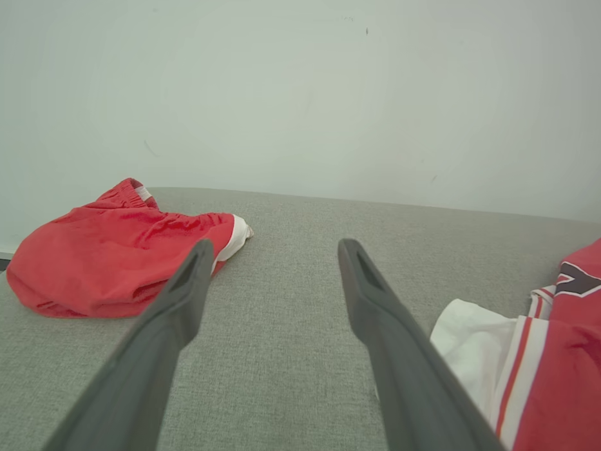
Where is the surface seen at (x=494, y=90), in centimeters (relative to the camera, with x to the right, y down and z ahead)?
(35.3, -24.6, 59.7)

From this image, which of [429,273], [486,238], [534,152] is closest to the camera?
[429,273]

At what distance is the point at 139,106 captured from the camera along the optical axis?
1.964ft

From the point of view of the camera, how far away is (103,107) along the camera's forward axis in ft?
1.959

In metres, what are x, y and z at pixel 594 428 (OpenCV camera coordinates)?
(0.167, 0.114, 0.172)

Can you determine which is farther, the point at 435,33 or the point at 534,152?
the point at 534,152

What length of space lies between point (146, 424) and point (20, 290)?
0.897ft

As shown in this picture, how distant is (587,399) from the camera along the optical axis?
18.4 cm

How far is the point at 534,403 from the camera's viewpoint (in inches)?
7.55

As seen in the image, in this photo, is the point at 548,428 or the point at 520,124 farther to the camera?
the point at 520,124

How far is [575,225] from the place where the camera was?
50.0 cm

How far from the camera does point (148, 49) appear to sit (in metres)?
0.558

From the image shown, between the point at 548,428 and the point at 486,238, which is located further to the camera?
the point at 486,238

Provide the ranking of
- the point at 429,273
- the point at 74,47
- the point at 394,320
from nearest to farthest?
1. the point at 394,320
2. the point at 429,273
3. the point at 74,47

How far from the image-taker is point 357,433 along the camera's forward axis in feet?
0.617

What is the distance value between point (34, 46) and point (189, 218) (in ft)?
1.865

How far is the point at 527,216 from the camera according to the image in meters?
0.510

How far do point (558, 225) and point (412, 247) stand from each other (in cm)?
28.8

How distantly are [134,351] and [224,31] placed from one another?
2.037ft

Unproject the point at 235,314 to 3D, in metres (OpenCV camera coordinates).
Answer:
(-0.055, 0.075, 0.256)

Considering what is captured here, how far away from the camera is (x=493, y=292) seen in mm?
309

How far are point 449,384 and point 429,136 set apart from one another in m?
0.642

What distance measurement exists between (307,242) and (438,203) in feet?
1.444
